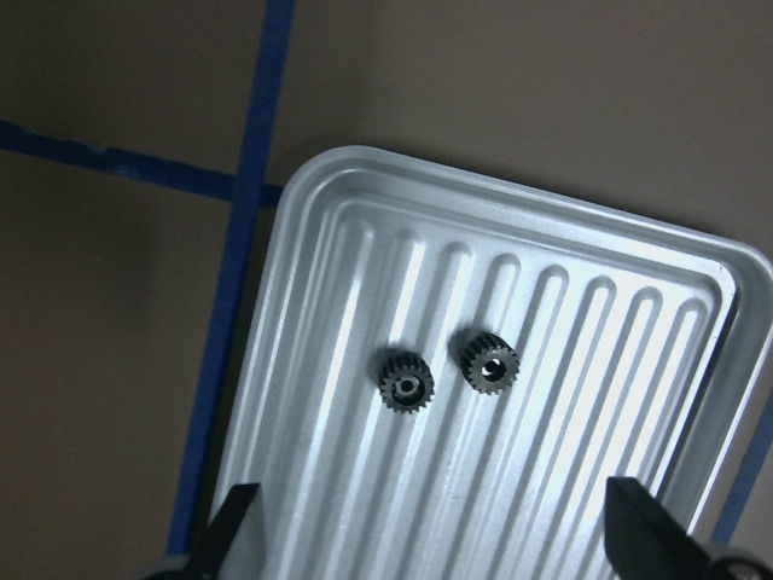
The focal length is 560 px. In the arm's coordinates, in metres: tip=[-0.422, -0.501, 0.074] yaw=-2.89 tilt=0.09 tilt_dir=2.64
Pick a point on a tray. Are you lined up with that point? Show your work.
Tray: at (637, 319)
Going straight down, the gripper lands at: (407, 404)
Gap right in the picture ≈ 0.098 m
Gap up in the picture ≈ 0.029 m
Picture right, in the arm's axes = (cos(yaw), sin(yaw)) = (cos(-2.89), sin(-2.89)) = (-0.969, -0.249)
Picture up, in the arm's axes = (-sin(yaw), cos(yaw)) = (0.249, -0.969)
Move = gap right * picture right + gap up * picture up = 0.098 * (-0.969, -0.249) + 0.029 * (0.249, -0.969) = (-0.088, -0.053) m
Target = tip + move = (-0.422, -0.501) + (-0.088, -0.053) = (-0.510, -0.554) m
Length of the move = sqrt((-0.088)^2 + (-0.053)^2) = 0.103 m
Lined up (within 0.02 m)? 0.103 >= 0.02, so no
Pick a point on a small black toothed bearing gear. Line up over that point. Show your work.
Small black toothed bearing gear: at (489, 363)
Going straight down, the gripper lands at: (407, 404)
Gap right in the picture ≈ 0.035 m
Gap up in the picture ≈ 0.015 m
Picture right, in the arm's axes = (cos(yaw), sin(yaw)) = (cos(-2.89), sin(-2.89)) = (-0.969, -0.249)
Picture up, in the arm's axes = (-sin(yaw), cos(yaw)) = (0.249, -0.969)
Move = gap right * picture right + gap up * picture up = 0.035 * (-0.969, -0.249) + 0.015 * (0.249, -0.969) = (-0.030, -0.023) m
Target = tip + move = (-0.422, -0.501) + (-0.030, -0.023) = (-0.452, -0.524) m
Length of the move = sqrt((-0.030)^2 + (-0.023)^2) = 0.038 m
Lined up to begin with (within 0.02 m)? 0.038 >= 0.02, so no
